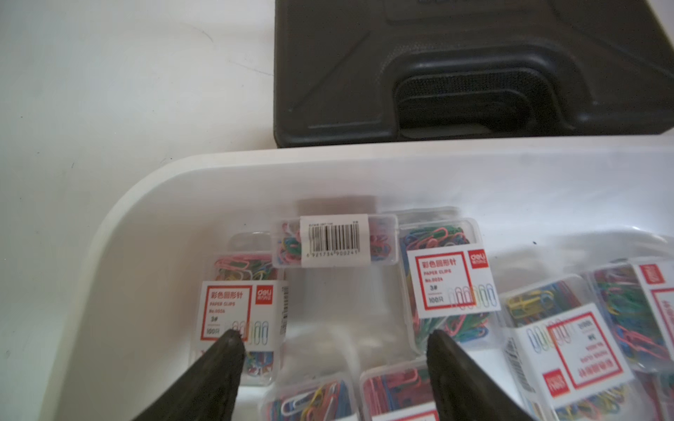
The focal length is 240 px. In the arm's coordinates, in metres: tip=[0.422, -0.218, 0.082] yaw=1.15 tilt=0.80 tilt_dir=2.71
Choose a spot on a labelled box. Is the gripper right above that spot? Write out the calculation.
Labelled box: pixel (452, 287)
Where the gripper would land: (335, 325)
Offset right in the image ≈ 0.066 m
Offset up in the image ≈ 0.021 m
Image right, in the arm's axes = (cos(yaw), sin(yaw)) = (cos(1.15), sin(1.15)) = (0.408, 0.913)
Image up, in the arm's axes = (-sin(yaw), cos(yaw)) = (-0.913, 0.408)
Move = offset right × image right + offset up × image up = 0.066 × (0.408, 0.913) + 0.021 × (-0.913, 0.408) = (0.008, 0.069) m
Goal = tip + move = (0.422, -0.218) + (0.008, 0.069) = (0.430, -0.149) m
Distance to move = √(0.008² + 0.069²) = 0.069 m
Lined up (within 0.02 m)? 0.069 ≥ 0.02, so no
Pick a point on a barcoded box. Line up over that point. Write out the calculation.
Barcoded box: pixel (335, 240)
Where the gripper would land: (335, 325)
Offset right in the image ≈ 0.000 m
Offset up in the image ≈ 0.042 m
Image right, in the arm's axes = (cos(yaw), sin(yaw)) = (cos(1.15), sin(1.15)) = (0.408, 0.913)
Image up, in the arm's axes = (-sin(yaw), cos(yaw)) = (-0.913, 0.408)
Move = offset right × image right + offset up × image up = 0.000 × (0.408, 0.913) + 0.042 × (-0.913, 0.408) = (-0.038, 0.017) m
Goal = tip + move = (0.422, -0.218) + (-0.038, 0.017) = (0.384, -0.201) m
Distance to move = √((-0.038)² + 0.017²) = 0.042 m
Lined up already (within 0.02 m)? 0.042 ≥ 0.02, so no
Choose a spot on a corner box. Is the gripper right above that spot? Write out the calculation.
Corner box: pixel (238, 313)
Where the gripper would land: (335, 325)
Offset right in the image ≈ -0.055 m
Offset up in the image ≈ 0.008 m
Image right, in the arm's axes = (cos(yaw), sin(yaw)) = (cos(1.15), sin(1.15)) = (0.408, 0.913)
Image up, in the arm's axes = (-sin(yaw), cos(yaw)) = (-0.913, 0.408)
Move = offset right × image right + offset up × image up = -0.055 × (0.408, 0.913) + 0.008 × (-0.913, 0.408) = (-0.030, -0.047) m
Goal = tip + move = (0.422, -0.218) + (-0.030, -0.047) = (0.392, -0.265) m
Distance to move = √((-0.030)² + (-0.047)²) = 0.056 m
Lined up (within 0.02 m)? 0.056 ≥ 0.02, so no
